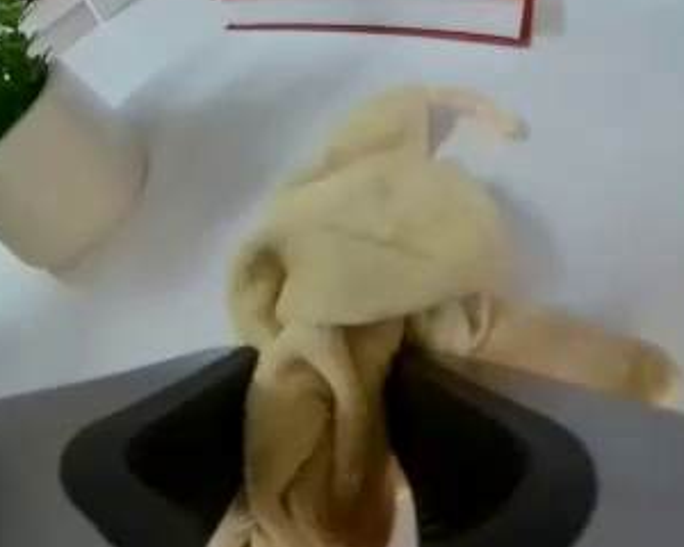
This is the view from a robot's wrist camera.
Question: nearer the camera? the small cream flower pot at [49, 181] or pixel [188, 12]
Reply in plain English.
Answer: In the depth comparison of the small cream flower pot at [49, 181] and pixel [188, 12], the closer one is the small cream flower pot at [49, 181].

Question: Am I right that pixel [178, 117] is closer to the camera than pixel [33, 78], or not?
Answer: no

Question: how far away is pixel [329, 431] from the camera in this shot
Report lengths in centimeters. No need to be exact. Reply in plain English.
Answer: The depth at pixel [329, 431] is 10 cm.

Question: what is distance of pixel [42, 151] to the camera
Report lengths in centimeters. No need to be exact. Reply in plain English.
Answer: The depth of pixel [42, 151] is 12 cm.

Question: Can you see whether pixel [83, 87] or pixel [12, 144] is farther from the camera? Reply in plain English.
Answer: Measured from the camera, the farther of pixel [83, 87] and pixel [12, 144] is pixel [83, 87].

Question: need distance the small cream flower pot at [49, 181] to pixel [33, 78]
Report lengths in centimeters. No need to be exact. Reply in plain English.
Answer: The small cream flower pot at [49, 181] and pixel [33, 78] are 6 cm apart.

Question: Report the point-to-point distance between pixel [188, 12] and pixel [83, 87]. Report lengths in centimeters. No need to be exact. Reply in plain English.
Answer: Pixel [188, 12] and pixel [83, 87] sit about 24 cm from each other.

